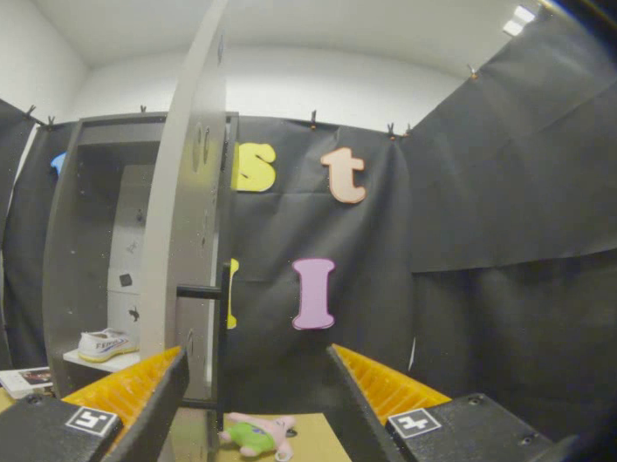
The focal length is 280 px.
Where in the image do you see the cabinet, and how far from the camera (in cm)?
(71,272), 46.9 cm

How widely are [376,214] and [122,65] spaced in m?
2.168

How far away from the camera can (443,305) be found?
93.4 cm

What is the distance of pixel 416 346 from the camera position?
1.012 metres

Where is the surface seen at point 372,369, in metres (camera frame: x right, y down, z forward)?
(0.035, 0.078, 0.122)

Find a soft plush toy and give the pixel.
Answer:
(258,435)

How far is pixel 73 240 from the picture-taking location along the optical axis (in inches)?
19.04

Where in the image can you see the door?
[186,254]

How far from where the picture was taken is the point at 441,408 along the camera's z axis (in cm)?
7.5

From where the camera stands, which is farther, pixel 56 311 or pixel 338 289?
pixel 338 289

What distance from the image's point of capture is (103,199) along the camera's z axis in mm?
621

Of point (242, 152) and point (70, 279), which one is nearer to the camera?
point (70, 279)

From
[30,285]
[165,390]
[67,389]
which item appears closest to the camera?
[165,390]

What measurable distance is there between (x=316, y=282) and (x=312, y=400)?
0.591 metres

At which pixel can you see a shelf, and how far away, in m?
(114,362), 0.443 m

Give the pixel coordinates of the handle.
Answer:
(202, 292)

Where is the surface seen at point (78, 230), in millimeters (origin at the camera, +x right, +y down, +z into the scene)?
(-540, -7, 503)

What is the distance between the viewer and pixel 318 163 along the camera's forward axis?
3.813 feet

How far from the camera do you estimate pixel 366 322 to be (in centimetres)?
104.6

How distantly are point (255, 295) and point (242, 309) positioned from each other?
8.5cm

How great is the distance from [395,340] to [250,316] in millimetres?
605

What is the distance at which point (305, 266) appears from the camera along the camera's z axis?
3.557 ft
